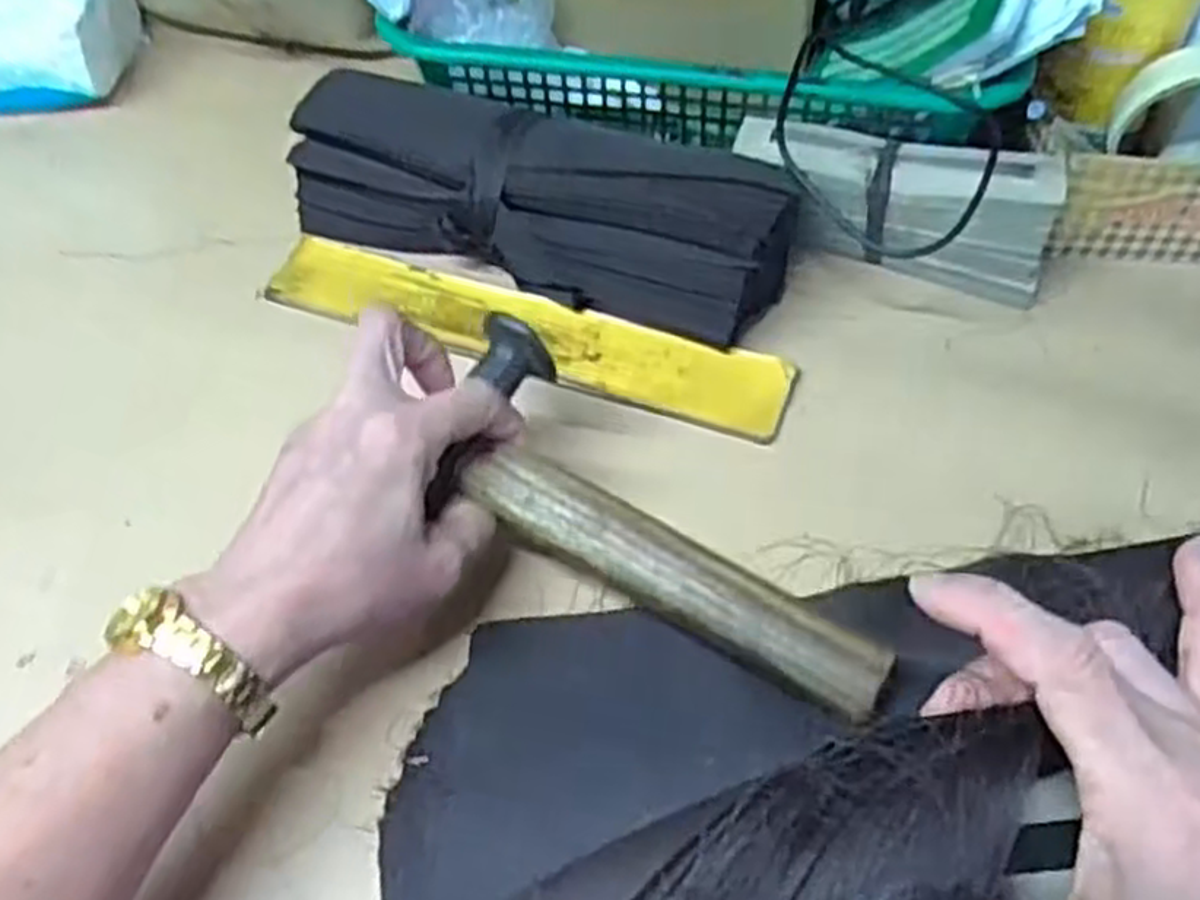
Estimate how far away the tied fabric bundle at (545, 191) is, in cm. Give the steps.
Opposite edges: (290, 126), (787, 268)
True size: about 26.8 cm
Size in the image = sqrt((787 - 290)^2 + (268 - 126)^2) = 517 px
Focal length: about 1030 px
Depth = focal length * true size / size in the image = 1030 * 26.8 / 517 = 53.4 cm
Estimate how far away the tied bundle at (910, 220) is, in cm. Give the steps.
Opposite edges: (731, 146), (1049, 237)
True size: about 17.1 cm
Size in the image = sqrt((1049 - 731)^2 + (237 - 146)^2) = 331 px
Depth = focal length * true size / size in the image = 1030 * 17.1 / 331 = 53.2 cm
